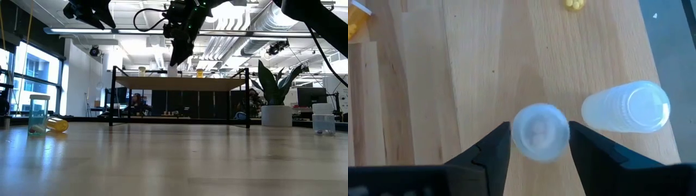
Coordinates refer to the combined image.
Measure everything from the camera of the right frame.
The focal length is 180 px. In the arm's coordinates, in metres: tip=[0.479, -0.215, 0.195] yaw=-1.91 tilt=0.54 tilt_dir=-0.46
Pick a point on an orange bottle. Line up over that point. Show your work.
Orange bottle: pixel (355, 19)
Spot straight below the gripper: (542, 128)
Offset right in the image ≈ -0.276 m
Offset up in the image ≈ 0.175 m
Image right, in the arm's axes = (cos(yaw), sin(yaw)) = (cos(-1.91), sin(-1.91)) = (-0.333, -0.943)
Image up, in the arm's axes = (-sin(yaw), cos(yaw)) = (0.943, -0.333)
Move = offset right × image right + offset up × image up = -0.276 × (-0.333, -0.943) + 0.175 × (0.943, -0.333) = (0.257, 0.202) m
Target = tip + move = (0.479, -0.215) + (0.257, 0.202) = (0.736, -0.013) m
Distance to move = √(0.257² + 0.202²) = 0.327 m
Lined up to begin with (within 0.02 m)? 0.327 ≥ 0.02, so no
